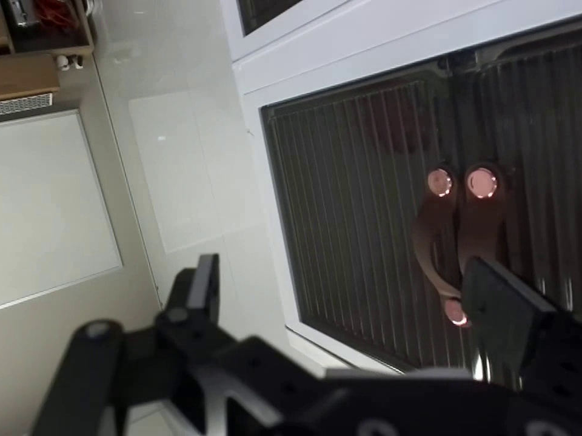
Say which is nearer to the lens: pixel (176, 371) or pixel (577, 177).
=> pixel (176, 371)
Say which is nearer to the lens: pixel (302, 76) or pixel (71, 261).
=> pixel (302, 76)
Say which is nearer to the lens: pixel (490, 78) or pixel (131, 158).
=> pixel (490, 78)
How far is pixel (63, 221) from where the picture was taken in m? Just the number.
=> 2.204
Say how far pixel (490, 78) is from pixel (577, 177). Measure in m. Just the number.
=> 0.058
Compute the norm of the vector from pixel (176, 371) to pixel (131, 158). Measure in m. Just the number.
=> 2.126
